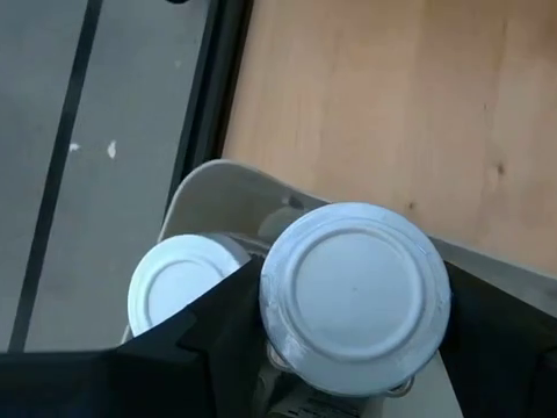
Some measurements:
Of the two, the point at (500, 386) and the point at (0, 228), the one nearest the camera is the point at (500, 386).
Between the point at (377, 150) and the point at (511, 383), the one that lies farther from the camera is the point at (377, 150).
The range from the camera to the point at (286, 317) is 3.3 inches.
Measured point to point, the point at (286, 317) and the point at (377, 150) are 6.0 inches apart.
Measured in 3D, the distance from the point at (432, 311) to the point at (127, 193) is 52.4 inches.
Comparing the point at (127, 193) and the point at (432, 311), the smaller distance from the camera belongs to the point at (432, 311).
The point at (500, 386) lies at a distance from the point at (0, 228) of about 69.3 inches.
